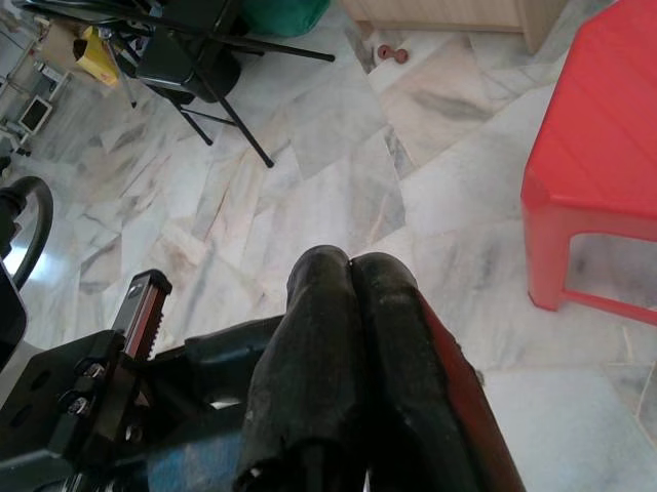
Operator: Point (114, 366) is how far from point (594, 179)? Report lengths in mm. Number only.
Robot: 451
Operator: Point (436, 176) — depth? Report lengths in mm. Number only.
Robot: 1039
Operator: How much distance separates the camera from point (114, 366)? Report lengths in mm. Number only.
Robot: 127
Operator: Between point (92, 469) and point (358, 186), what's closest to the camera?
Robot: point (92, 469)
